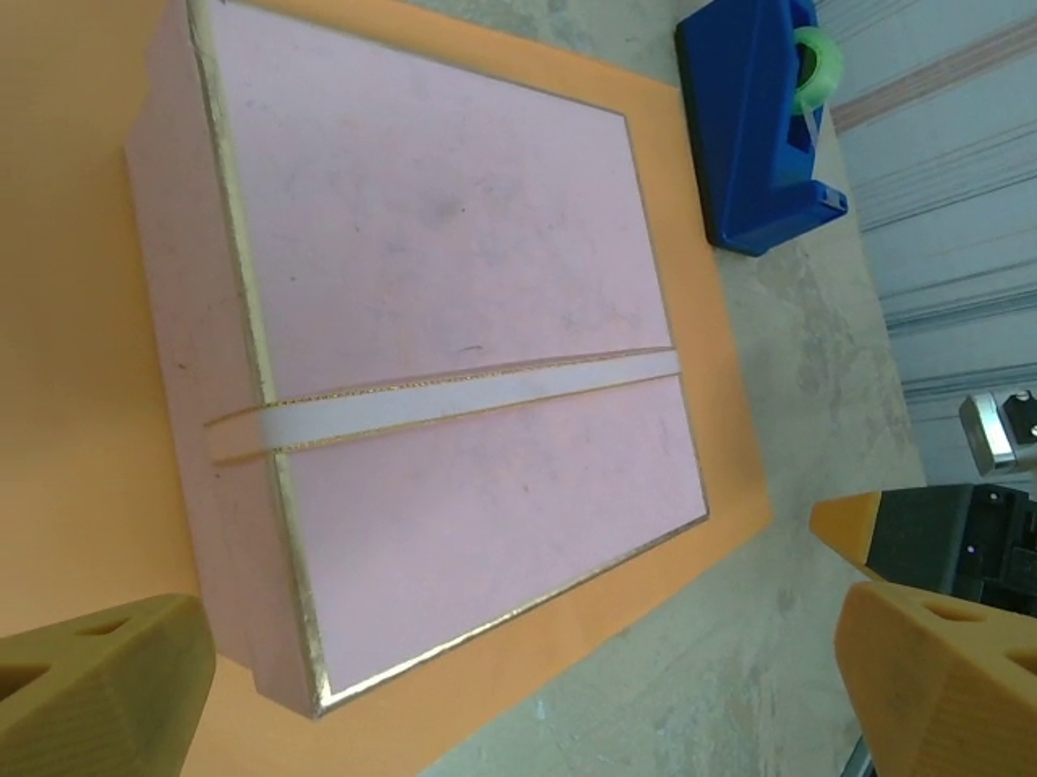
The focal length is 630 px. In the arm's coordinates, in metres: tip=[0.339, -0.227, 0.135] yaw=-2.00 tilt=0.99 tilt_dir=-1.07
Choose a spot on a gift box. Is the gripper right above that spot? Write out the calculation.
Gift box: at (423, 371)
Spot straight below the gripper: (355, 599)
Error right in the picture ≈ 0.013 m
Error up in the picture ≈ 0.051 m
Picture right, in the arm's axes = (cos(yaw), sin(yaw)) = (cos(-2.00), sin(-2.00)) = (-0.416, -0.909)
Picture up, in the arm's axes = (-sin(yaw), cos(yaw)) = (0.909, -0.416)
Move = error right · picture right + error up · picture up = 0.013 · (-0.416, -0.909) + 0.051 · (0.909, -0.416) = (0.041, -0.033) m
Target = tip + move = (0.339, -0.227) + (0.041, -0.033) = (0.380, -0.260) m
Distance to move = √(0.041² + (-0.033)²) = 0.053 m
Lined up (within 0.02 m)? 0.053 ≥ 0.02, so no
